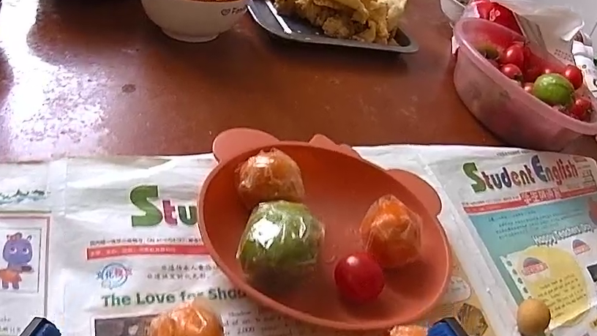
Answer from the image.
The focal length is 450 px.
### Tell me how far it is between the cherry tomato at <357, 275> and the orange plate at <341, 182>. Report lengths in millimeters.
84 mm

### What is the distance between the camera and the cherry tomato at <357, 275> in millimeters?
242 mm

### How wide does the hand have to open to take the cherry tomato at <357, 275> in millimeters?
28 mm

